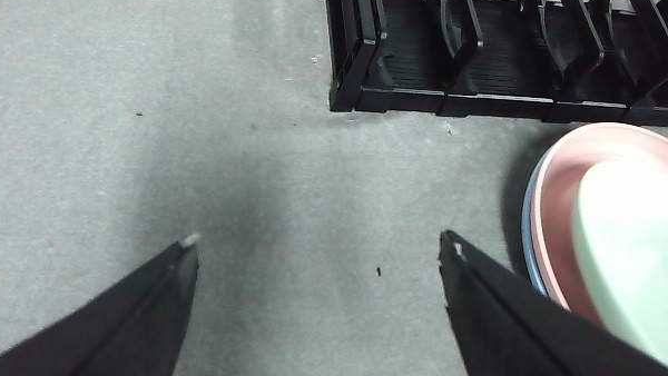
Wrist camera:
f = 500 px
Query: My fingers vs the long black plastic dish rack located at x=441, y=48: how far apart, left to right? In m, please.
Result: Close to 0.091 metres to the right.
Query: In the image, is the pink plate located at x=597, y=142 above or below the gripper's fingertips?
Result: In the image, the pink plate located at x=597, y=142 is above the gripper's fingertips.
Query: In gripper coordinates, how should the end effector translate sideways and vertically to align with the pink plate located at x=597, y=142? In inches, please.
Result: Move 7.8 inches to the right and 2.6 inches down.
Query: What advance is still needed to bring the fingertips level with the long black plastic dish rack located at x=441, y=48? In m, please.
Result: Around 0.278 metres to go.
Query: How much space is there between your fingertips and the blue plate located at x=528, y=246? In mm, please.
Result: 235 millimetres away.
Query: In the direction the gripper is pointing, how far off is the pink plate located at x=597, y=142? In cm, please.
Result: It's 23.2 centimetres.
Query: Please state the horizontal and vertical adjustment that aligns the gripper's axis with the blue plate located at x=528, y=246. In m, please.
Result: The sideways and vertical offset from the gripper's axis to the blue plate located at x=528, y=246 is 0.128 metres to the right and 0.109 metres down.
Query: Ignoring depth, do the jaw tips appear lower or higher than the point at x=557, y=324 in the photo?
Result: The jaw tips are higher in the photo.
